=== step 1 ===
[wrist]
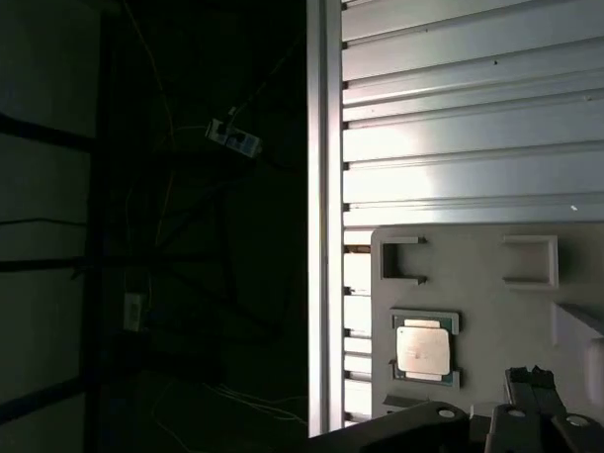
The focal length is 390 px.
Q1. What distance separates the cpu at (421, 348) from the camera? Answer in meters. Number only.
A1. 0.32

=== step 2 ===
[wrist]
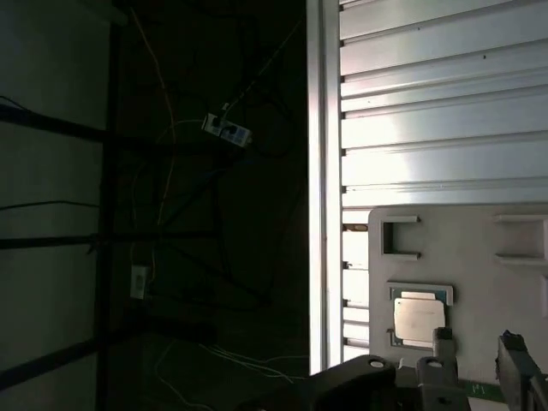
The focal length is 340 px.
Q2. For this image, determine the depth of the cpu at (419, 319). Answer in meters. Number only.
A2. 0.31

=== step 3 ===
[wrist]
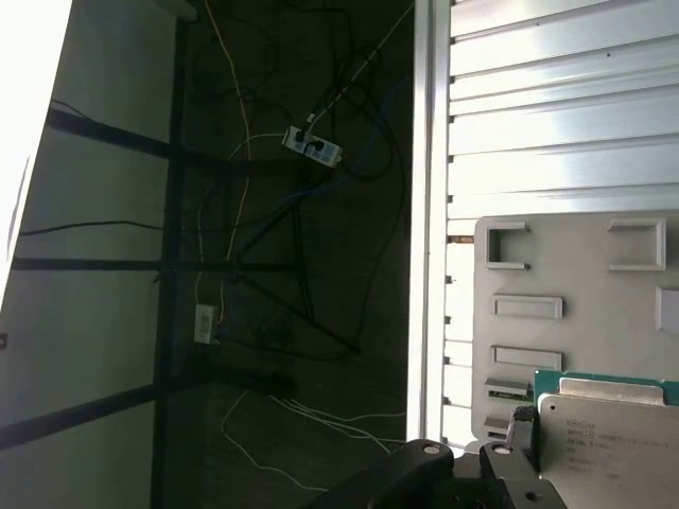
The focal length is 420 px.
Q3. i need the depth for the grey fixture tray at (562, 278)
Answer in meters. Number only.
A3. 0.31

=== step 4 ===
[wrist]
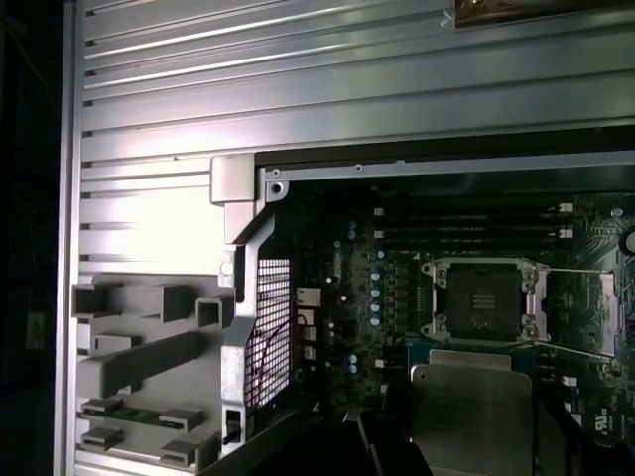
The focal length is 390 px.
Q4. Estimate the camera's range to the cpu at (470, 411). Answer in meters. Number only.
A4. 0.14

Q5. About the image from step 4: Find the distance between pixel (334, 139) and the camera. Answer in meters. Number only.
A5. 0.34

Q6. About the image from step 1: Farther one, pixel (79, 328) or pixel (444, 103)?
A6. pixel (79, 328)

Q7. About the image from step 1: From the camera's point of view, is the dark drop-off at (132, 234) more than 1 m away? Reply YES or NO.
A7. YES

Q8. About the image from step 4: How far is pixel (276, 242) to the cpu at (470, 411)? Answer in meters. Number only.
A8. 0.14

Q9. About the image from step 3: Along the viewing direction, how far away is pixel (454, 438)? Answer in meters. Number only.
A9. 0.33

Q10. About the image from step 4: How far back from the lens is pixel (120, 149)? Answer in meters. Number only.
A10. 0.40

